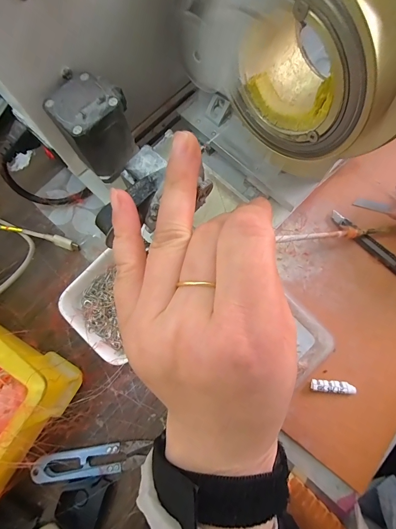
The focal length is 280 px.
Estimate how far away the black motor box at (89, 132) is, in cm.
21.8
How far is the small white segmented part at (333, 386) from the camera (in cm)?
23.7
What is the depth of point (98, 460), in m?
0.226
